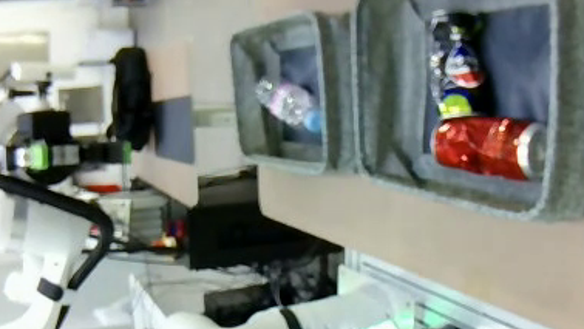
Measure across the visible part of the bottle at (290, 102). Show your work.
Physical size ≈ 5.7 cm
Endpoints: (284, 121), (296, 86)
Apparent size = √((296 − 284)² + (121 − 86)²) = 37 px
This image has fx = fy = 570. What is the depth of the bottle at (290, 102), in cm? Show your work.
Depth = focal length × physical size / apparent size = 570 × 5.7 / 37 = 87.8 cm
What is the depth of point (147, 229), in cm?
225.5
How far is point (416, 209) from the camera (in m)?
0.688
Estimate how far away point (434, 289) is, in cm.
89.0
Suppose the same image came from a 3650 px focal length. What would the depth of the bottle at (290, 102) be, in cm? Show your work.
Depth = focal length × physical size / apparent size = 3650 × 5.7 / 37 = 562.3 cm
